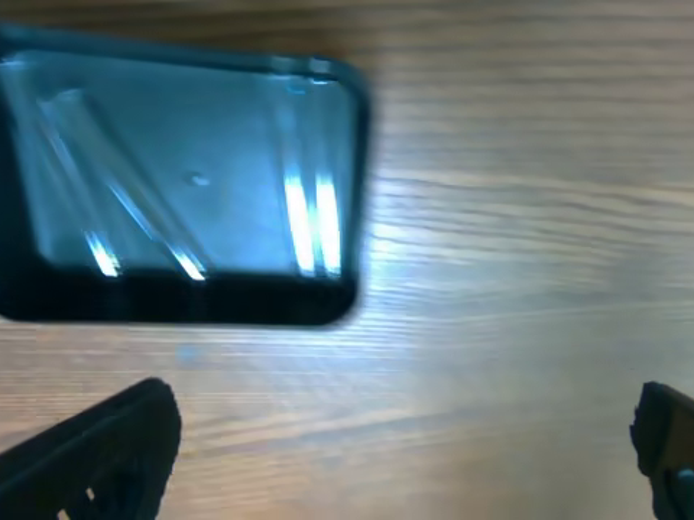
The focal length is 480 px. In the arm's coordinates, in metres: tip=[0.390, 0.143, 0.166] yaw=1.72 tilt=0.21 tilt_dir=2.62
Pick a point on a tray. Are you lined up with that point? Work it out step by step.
Tray: at (2, 282)
Going straight down, the gripper lands at: (366, 213)
Error right in the picture ≈ -0.183 m
Error up in the picture ≈ -0.029 m
Picture right, in the arm's axes = (cos(yaw), sin(yaw)) = (cos(1.72), sin(1.72)) = (-0.149, 0.989)
Picture up, in the arm's axes = (-sin(yaw), cos(yaw)) = (-0.989, -0.149)
Move = error right × picture right + error up × picture up = -0.183 × (-0.149, 0.989) + (-0.029) × (-0.989, -0.149) = (0.056, -0.177) m
Goal = tip + move = (0.390, 0.143) + (0.056, -0.177) = (0.446, -0.034) m
Length of the move = √(0.056² + (-0.177)²) = 0.186 m
Lined up (within 0.02 m)? 0.186 ≥ 0.02, so no
